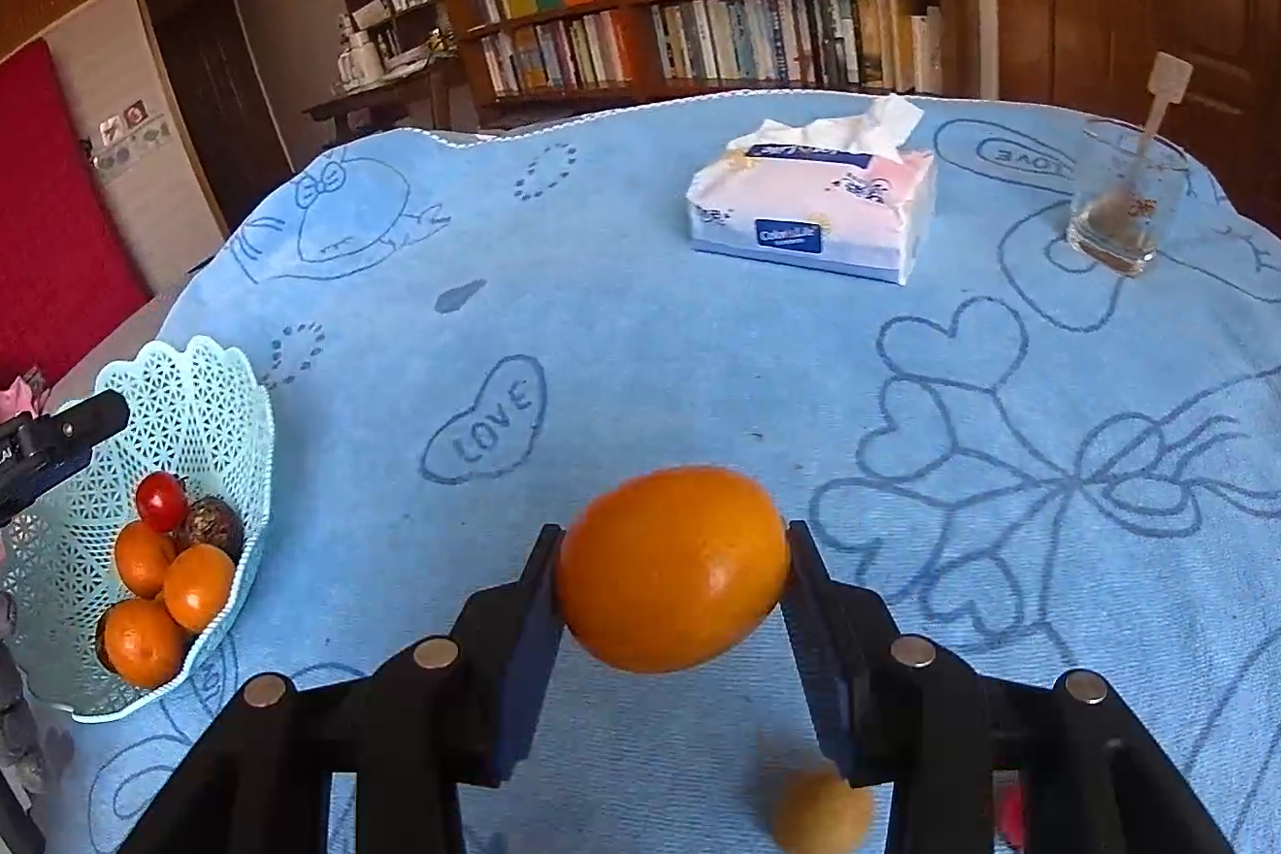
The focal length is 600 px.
> How about the small orange at (671, 567), does it exceed 9.7 cm across? Reply YES or NO.
NO
> How far back from the lens is the tissue pack at (849, 212)? A rough figure will do.
28 cm
